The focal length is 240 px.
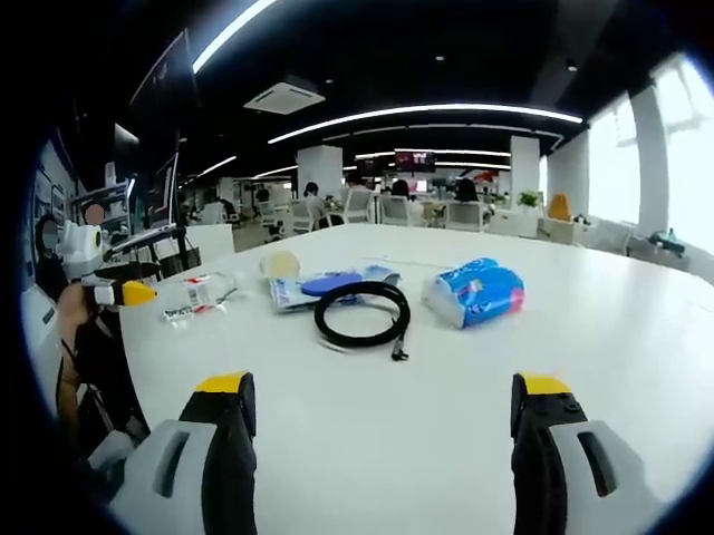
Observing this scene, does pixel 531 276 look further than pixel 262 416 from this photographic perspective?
Yes

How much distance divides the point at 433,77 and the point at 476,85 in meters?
0.744

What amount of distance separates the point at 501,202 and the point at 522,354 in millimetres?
4916

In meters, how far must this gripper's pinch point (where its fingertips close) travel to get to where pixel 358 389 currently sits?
0.089

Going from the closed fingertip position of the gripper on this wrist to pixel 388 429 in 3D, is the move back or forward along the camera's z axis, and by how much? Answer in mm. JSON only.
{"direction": "forward", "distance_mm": 25}

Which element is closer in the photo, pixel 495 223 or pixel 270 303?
pixel 270 303

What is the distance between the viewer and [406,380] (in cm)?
20.6

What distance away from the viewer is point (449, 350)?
0.805 ft

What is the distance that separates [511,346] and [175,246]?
1445mm

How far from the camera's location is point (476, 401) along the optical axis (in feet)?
0.559

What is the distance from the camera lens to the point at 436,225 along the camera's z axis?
3.226 metres

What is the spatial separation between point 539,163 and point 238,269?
224.95 inches

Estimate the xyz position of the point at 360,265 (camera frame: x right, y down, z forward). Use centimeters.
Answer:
(-3.9, -1.5, 54.8)

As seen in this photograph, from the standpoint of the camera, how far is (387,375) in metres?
0.214

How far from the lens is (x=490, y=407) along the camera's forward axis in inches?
6.35

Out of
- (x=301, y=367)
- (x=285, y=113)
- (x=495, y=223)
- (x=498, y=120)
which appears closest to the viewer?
(x=301, y=367)

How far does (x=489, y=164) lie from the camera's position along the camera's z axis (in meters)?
4.702

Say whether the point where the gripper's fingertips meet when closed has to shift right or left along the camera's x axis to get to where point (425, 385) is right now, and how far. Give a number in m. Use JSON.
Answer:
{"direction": "right", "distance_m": 0.033}

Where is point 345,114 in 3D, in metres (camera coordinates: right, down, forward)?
(-0.628, -3.070, 3.801)

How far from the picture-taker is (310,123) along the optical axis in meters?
4.006

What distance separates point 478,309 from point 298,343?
230 mm

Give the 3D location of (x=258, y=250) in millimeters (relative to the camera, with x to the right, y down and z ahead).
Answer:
(-424, -79, 760)

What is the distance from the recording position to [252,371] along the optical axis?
0.682ft

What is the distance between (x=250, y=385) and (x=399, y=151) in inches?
221.89

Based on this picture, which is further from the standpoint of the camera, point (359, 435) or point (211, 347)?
point (211, 347)

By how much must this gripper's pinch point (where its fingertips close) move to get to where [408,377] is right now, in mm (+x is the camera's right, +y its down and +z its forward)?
(19, 45, 82)

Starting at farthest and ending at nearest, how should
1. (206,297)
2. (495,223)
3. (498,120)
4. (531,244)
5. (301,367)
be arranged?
(498,120) → (495,223) → (531,244) → (206,297) → (301,367)
